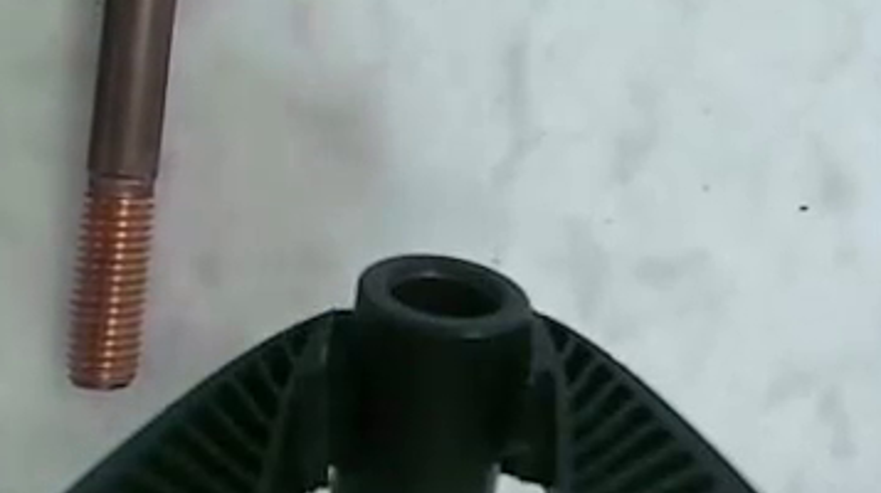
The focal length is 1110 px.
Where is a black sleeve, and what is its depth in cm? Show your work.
Position in the image: (423, 427)
Endpoints: (332, 411), (504, 456)
Size in pixels = sqrt((504 - 332)^2 + (456 - 411)^2) = 178 px
True size: about 2.0 cm
Depth = focal length * true size / size in pixels = 1110 * 2.0 / 178 = 12.5 cm
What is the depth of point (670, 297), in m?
0.159
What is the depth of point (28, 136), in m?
0.157
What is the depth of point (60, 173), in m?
0.157
